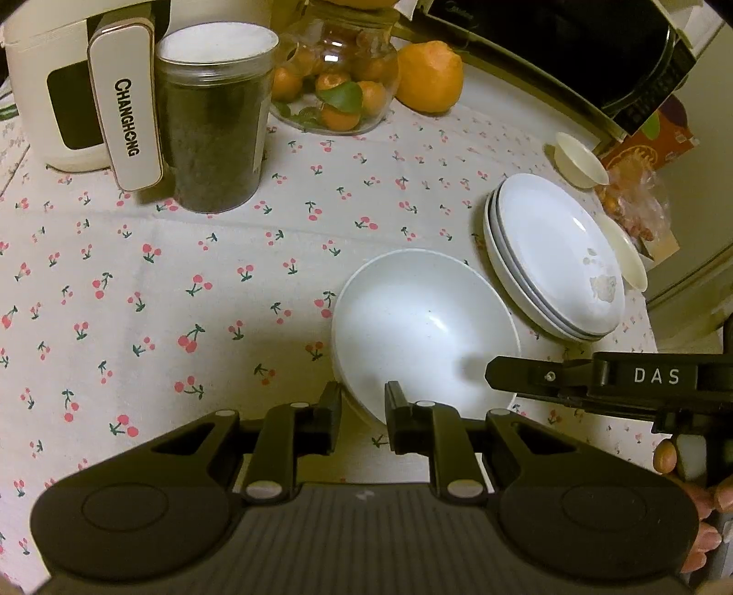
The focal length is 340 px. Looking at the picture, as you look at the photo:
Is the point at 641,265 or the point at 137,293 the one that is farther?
the point at 641,265

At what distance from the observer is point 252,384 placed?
0.588ft

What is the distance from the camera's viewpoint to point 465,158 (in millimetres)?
348

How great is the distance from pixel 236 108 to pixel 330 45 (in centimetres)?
14.4

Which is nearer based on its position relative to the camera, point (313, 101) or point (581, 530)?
point (581, 530)

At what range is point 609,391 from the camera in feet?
0.356

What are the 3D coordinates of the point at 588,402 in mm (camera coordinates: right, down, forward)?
(103, 42, 128)

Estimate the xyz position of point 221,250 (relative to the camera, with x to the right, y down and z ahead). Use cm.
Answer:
(-9.3, -4.0, 20.7)

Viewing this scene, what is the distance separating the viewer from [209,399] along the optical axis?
0.549ft

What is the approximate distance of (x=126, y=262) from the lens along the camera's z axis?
0.181 m

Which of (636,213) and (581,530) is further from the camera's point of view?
(636,213)

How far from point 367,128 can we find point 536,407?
0.961 feet

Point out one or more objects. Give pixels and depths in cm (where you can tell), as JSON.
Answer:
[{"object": "cherry-print tablecloth", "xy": [137, 298], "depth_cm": 17.5}, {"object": "cream appliance", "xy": [78, 91]}]

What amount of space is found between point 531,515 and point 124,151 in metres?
0.235

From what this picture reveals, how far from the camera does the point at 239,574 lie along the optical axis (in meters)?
0.036

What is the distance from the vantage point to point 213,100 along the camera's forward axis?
14.0 centimetres

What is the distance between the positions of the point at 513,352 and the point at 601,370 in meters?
0.079

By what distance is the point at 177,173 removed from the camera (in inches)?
7.20
